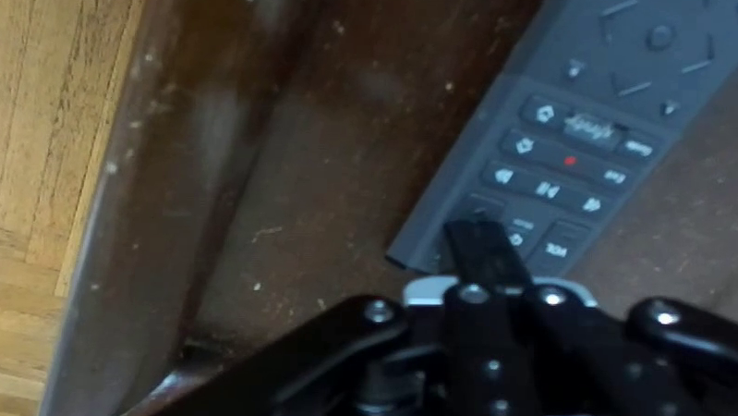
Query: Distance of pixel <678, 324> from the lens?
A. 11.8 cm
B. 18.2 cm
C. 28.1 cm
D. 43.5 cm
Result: A. 11.8 cm
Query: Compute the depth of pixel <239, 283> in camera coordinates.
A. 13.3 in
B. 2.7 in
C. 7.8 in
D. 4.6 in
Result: C. 7.8 in
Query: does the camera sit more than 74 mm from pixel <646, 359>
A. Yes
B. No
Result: A. Yes
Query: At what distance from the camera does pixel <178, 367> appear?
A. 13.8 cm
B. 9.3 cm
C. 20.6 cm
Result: C. 20.6 cm
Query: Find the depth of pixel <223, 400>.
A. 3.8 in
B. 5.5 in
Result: A. 3.8 in
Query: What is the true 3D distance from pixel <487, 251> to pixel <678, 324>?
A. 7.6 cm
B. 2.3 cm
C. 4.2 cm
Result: C. 4.2 cm
